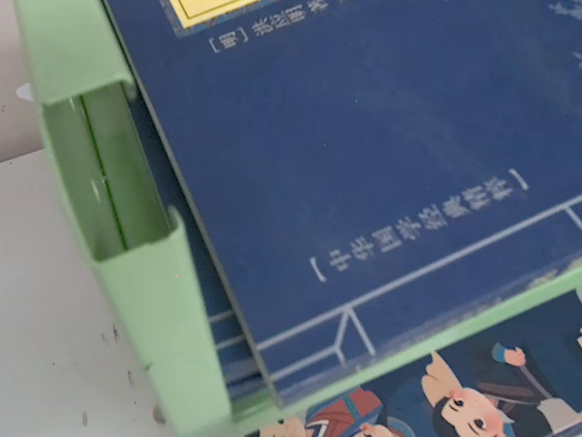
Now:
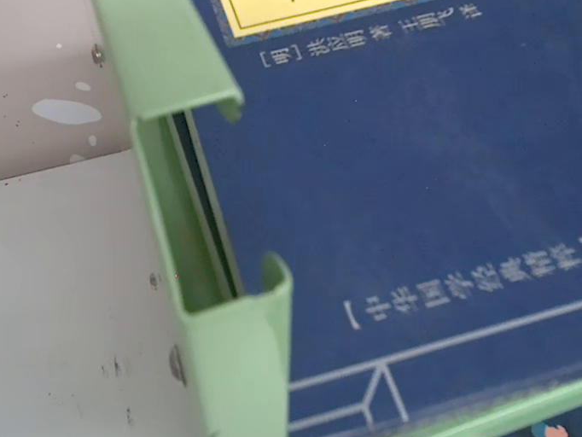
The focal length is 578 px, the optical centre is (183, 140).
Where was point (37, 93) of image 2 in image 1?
[20, 77]
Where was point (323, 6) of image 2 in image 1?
out of view
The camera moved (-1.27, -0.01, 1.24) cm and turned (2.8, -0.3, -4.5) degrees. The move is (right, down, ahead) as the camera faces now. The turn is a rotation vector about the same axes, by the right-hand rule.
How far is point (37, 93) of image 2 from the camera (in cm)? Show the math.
Same point in image 1: (20, 77)
Lens distortion: small
With the camera's turn undone = (20, 77) rotated by (-2.8, 0.3, 4.5) degrees = (28, 93)
Shift in x = 28 - 37 = -9 px, too small to triangulate
Estimated depth ≈ 55.0 cm
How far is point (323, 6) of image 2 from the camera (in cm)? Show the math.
Same point in image 1: out of view, so can't triangulate
Estimated depth ≈ 14.5 cm
